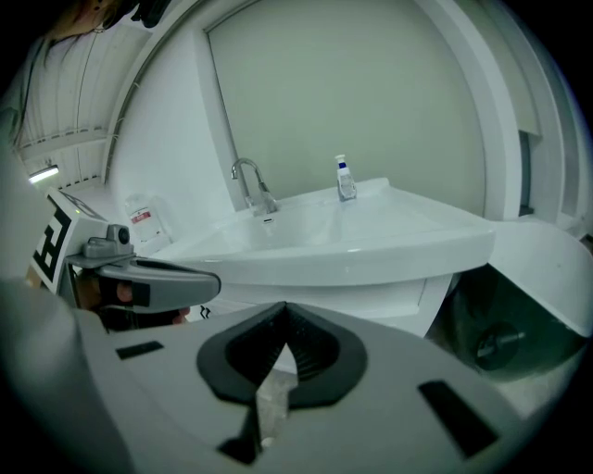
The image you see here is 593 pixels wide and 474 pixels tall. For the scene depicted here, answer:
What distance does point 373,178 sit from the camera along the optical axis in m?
0.60

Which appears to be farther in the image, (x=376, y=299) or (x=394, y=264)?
(x=376, y=299)

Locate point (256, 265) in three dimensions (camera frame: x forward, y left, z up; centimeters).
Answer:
(18.4, 4.6, -3.9)

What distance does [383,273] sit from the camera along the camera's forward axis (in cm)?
13.2

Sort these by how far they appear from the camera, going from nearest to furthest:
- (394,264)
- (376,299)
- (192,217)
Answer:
(394,264) → (376,299) → (192,217)

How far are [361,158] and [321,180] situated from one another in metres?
0.23

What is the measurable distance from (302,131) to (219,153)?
0.47 metres

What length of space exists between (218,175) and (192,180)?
25.0cm

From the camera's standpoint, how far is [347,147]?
1.921ft

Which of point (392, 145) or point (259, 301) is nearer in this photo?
point (259, 301)

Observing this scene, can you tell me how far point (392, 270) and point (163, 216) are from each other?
64.19 inches

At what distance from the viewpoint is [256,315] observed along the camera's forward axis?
8.6 centimetres

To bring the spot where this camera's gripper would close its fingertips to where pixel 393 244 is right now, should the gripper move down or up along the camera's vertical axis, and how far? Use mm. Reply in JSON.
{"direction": "up", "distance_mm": 45}

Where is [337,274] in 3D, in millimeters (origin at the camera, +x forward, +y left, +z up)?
(151, -54, -43)

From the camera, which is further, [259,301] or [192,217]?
[192,217]

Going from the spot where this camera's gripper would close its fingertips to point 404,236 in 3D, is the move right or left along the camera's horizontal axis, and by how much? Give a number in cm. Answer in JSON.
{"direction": "right", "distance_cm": 12.6}

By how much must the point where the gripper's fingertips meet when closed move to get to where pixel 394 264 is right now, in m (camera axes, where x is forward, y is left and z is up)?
(0.017, -0.114, 0.024)

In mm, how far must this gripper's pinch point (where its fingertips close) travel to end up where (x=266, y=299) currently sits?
163

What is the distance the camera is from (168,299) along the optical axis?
0.270ft

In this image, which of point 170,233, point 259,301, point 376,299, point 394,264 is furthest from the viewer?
point 170,233

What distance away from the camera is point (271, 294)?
238mm

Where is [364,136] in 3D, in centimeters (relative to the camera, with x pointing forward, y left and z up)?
(53.8, -35.4, 47.7)

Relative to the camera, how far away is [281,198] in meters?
0.80

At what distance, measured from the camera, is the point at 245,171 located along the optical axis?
2.630 feet

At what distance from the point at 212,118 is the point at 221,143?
17.3cm

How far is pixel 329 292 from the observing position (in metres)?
0.20

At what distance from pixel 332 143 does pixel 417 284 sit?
0.69 metres
